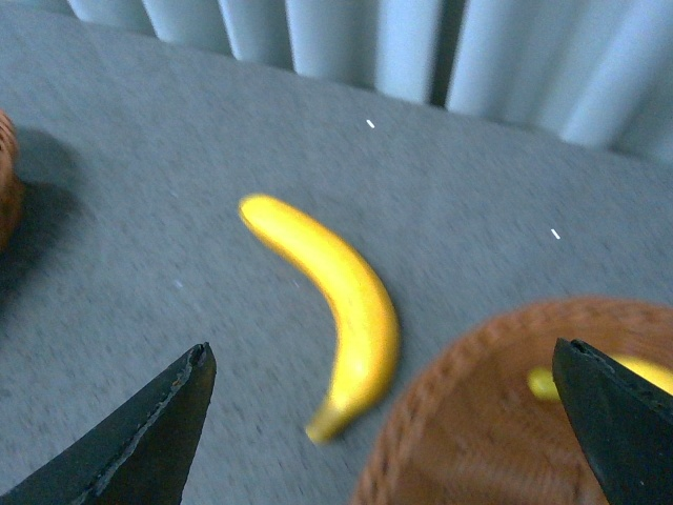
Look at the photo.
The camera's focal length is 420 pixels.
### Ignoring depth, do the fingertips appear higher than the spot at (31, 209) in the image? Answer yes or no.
no

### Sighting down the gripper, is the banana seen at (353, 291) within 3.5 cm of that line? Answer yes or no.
no

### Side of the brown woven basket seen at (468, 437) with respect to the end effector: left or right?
right

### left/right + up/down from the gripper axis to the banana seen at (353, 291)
right: 2 mm and down: 81 mm

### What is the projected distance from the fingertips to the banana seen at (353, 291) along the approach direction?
142 mm

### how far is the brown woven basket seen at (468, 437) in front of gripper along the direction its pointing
80 mm

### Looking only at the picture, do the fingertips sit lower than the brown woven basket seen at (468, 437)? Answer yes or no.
no

